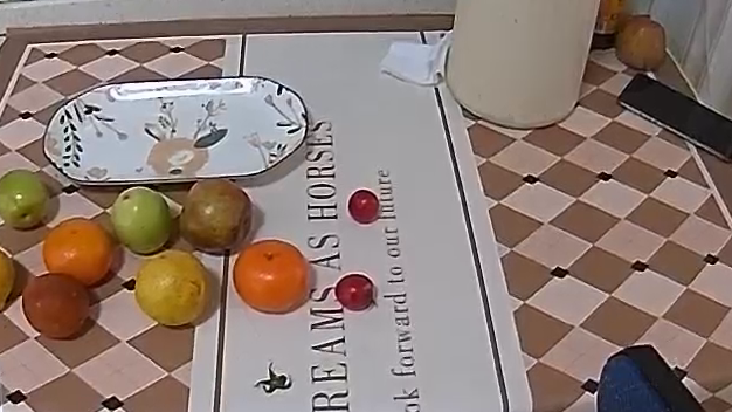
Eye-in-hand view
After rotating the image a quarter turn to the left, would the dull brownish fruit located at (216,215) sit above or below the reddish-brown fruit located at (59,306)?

Above

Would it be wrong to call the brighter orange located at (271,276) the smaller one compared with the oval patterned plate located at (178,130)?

No

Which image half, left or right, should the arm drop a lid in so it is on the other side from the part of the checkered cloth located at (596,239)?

Left

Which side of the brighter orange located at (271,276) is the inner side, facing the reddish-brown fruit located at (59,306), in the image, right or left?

Left

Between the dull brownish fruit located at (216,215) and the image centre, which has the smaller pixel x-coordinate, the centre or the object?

The object

